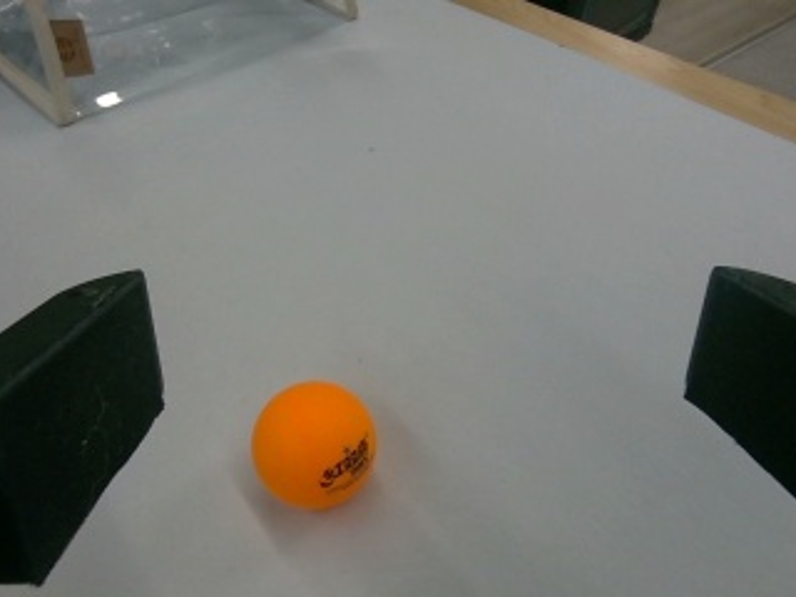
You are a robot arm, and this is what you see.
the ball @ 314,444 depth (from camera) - 0.161 m
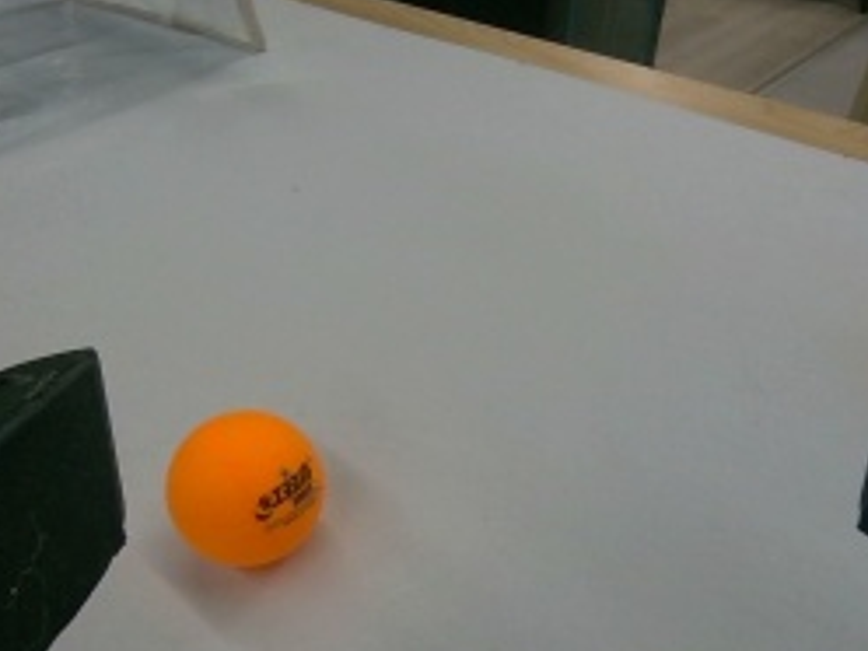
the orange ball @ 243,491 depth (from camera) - 0.182 m
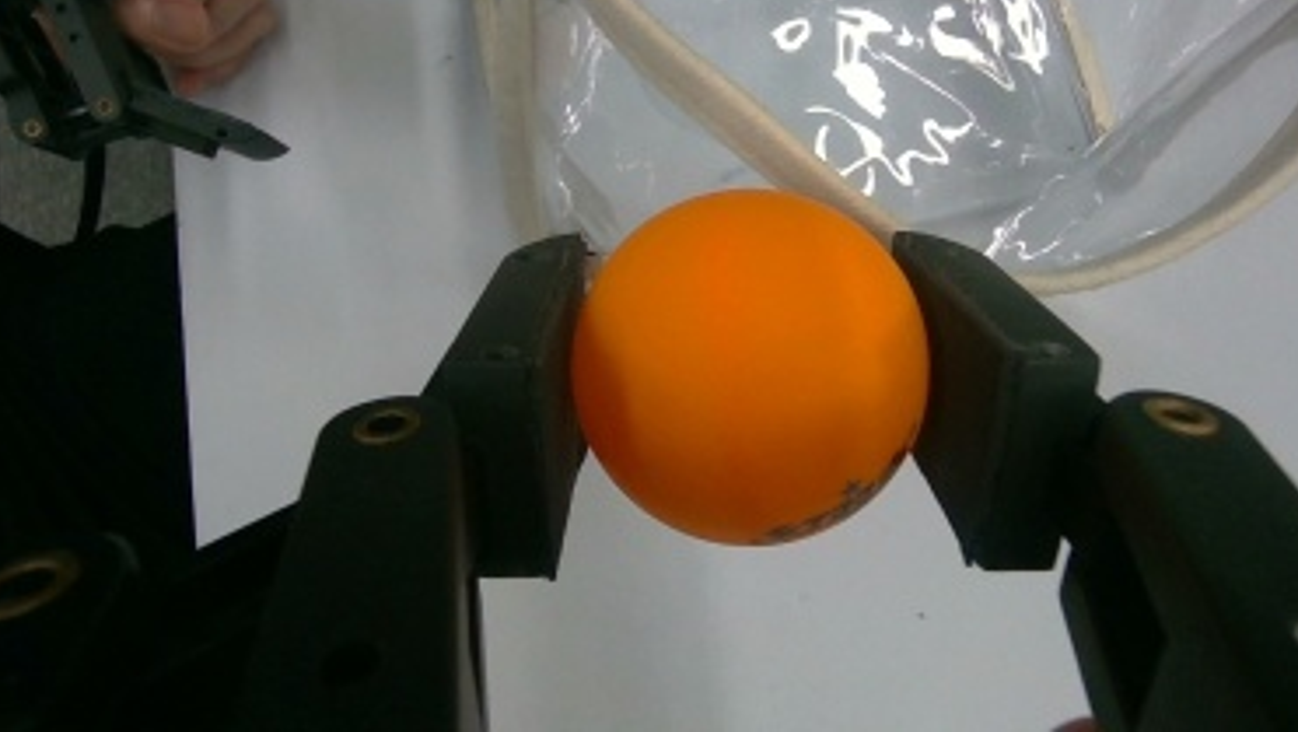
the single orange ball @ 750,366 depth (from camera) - 0.084 m
